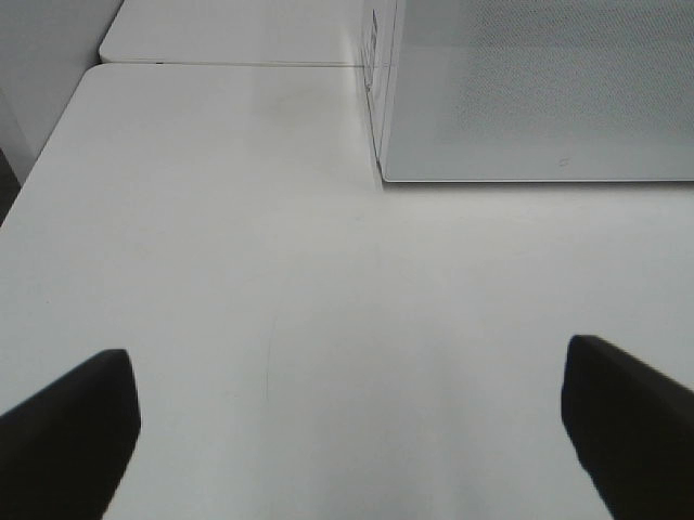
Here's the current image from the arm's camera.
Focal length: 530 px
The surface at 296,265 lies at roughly 46 cm from the camera.
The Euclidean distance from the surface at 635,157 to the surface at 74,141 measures 57 cm.
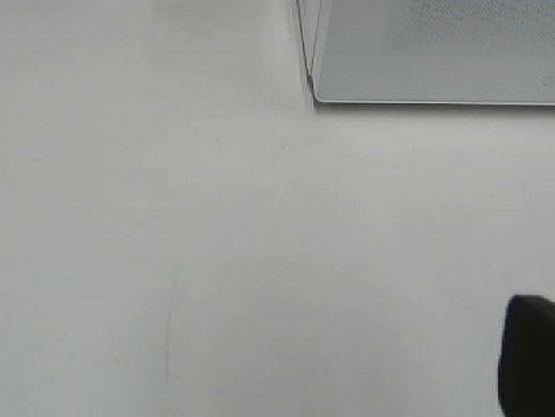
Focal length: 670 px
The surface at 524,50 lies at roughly 49 cm from the camera.
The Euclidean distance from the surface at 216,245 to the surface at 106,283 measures 8 cm.
